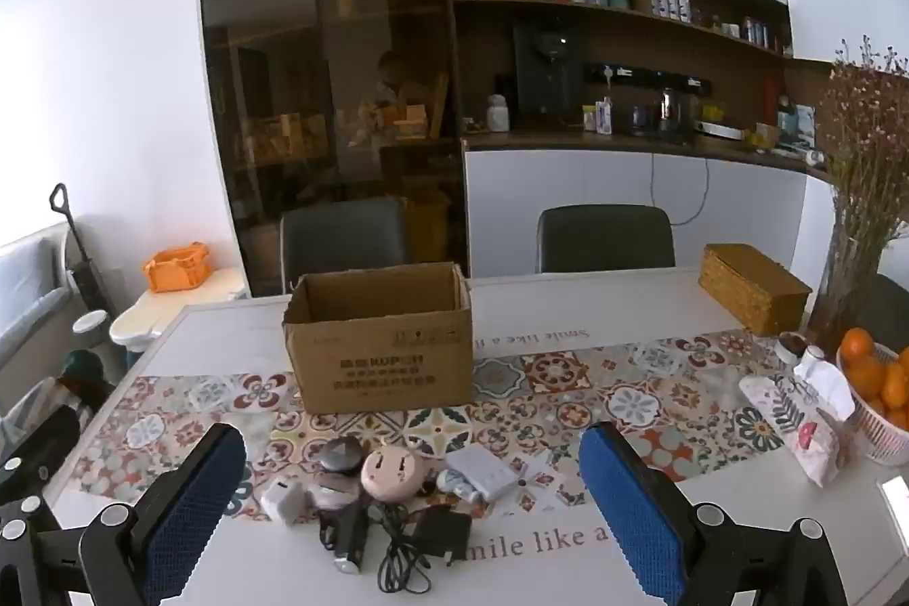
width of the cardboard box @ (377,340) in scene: 8.9 in
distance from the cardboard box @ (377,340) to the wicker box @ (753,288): 27.3 in
